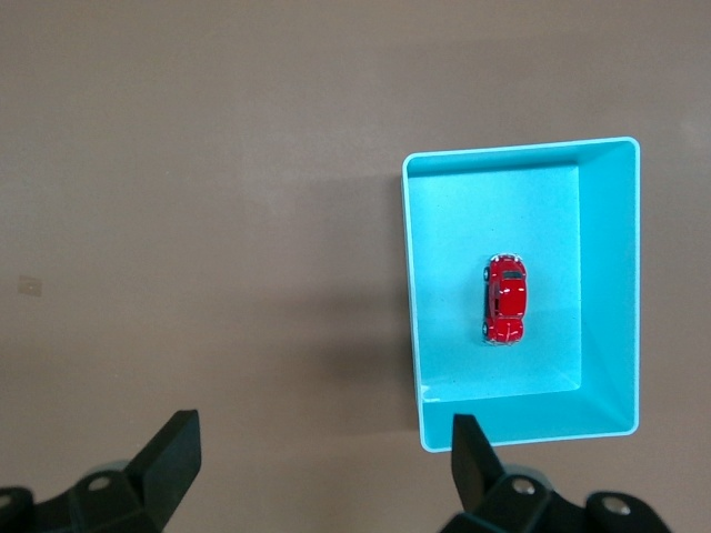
(1) For the toy seen at (504, 274) to reach the location of the box seen at (557, 204), what distances along the camera's left/right, up/down and forward/back are needed?
A. left: 3.0 inches, up: 3.4 inches, forward: 1.1 inches
B. left: 3.0 inches, down: 3.4 inches, forward: 1.1 inches
C. right: 3.0 inches, up: 3.4 inches, forward: 1.1 inches
D. right: 3.0 inches, down: 3.4 inches, forward: 1.1 inches
Solution: C
(2) Does the width of the toy seen at (504, 274) fall short of 0.8 inches?
A. No
B. Yes
Solution: A
